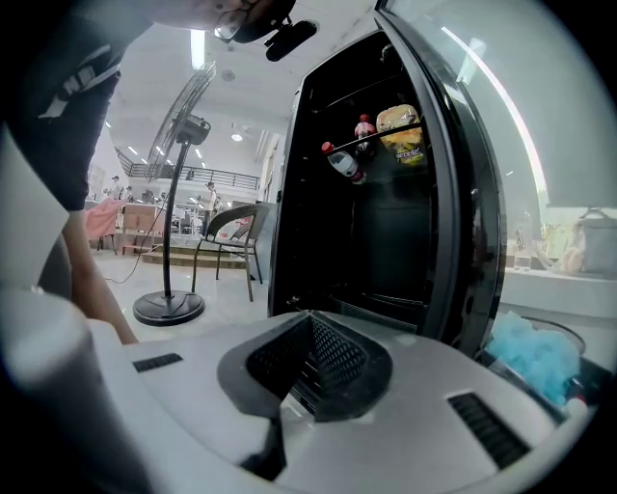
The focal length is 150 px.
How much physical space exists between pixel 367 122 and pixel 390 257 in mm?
451

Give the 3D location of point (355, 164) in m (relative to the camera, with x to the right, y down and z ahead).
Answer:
(0.153, -0.270, 0.456)

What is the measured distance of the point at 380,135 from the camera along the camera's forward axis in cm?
26.5

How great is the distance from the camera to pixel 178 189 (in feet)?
14.260

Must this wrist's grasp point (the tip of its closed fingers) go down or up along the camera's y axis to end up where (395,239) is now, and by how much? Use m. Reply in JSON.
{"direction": "up", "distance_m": 0.063}

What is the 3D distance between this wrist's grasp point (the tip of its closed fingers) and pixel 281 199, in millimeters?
314

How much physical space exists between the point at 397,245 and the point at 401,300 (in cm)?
18.3

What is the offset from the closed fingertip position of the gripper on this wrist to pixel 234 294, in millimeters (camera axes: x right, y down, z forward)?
(-571, 343, 890)

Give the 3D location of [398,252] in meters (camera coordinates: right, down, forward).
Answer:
(0.293, 0.032, 0.442)

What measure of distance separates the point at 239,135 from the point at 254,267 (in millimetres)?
4683

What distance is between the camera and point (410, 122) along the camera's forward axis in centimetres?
21.9

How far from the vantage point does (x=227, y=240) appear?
1.042 m

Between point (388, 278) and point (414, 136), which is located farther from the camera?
point (388, 278)

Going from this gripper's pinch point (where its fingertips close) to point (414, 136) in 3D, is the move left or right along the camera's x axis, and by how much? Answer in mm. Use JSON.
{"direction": "right", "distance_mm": 238}

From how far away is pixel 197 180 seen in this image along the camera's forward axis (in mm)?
4767

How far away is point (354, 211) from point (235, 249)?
1149 mm

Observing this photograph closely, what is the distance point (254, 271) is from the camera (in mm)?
1425

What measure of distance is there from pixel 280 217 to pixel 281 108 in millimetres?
3429

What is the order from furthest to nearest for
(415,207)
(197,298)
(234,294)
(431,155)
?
(234,294) > (197,298) > (415,207) > (431,155)

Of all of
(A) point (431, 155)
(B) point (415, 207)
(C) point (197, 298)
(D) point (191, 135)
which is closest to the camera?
(A) point (431, 155)

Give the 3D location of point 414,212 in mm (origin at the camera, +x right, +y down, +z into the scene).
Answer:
(334, -97, 409)

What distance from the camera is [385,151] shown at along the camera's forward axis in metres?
0.368

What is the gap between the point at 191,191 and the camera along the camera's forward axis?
466.6 cm

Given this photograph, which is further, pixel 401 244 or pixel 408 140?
pixel 401 244

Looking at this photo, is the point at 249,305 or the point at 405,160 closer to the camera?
the point at 405,160

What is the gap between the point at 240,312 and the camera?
75.2cm

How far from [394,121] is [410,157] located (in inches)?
4.55
